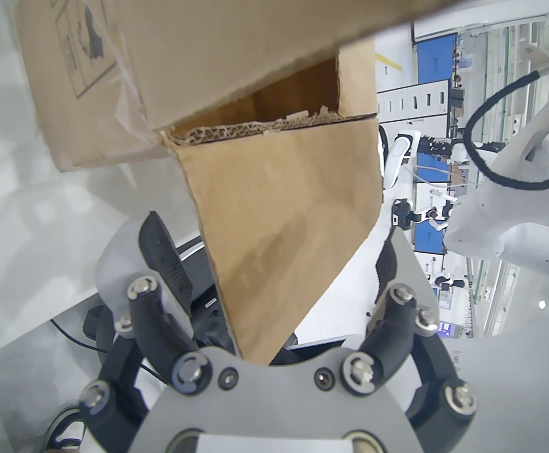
Prompt: Give me the depth of the surface at (430, 182). Reply in plain English.
Response: I'd say 5.99 m.

Prompt: Estimate the camera's range to the surface at (309, 325). Reply in plain English.
Response: 2.03 m from the camera.

Prompt: How far is the surface at (501, 41) from where the picture was taken? Reply in plain English.
Response: Roughly 4.39 m.

Prompt: farther from camera: the surface at (368, 290) than the surface at (86, 329)? Yes or no?
Response: Yes.

Prompt: Ranking the surface at (430, 179) and the surface at (382, 114) by distance from the camera, which comes out farther? Reply in plain English.
Response: The farther one is the surface at (430, 179).

Prompt: Now find how far the surface at (86, 329) is from the surface at (309, 325). Reply in plain English.
Response: It's about 1.73 m.

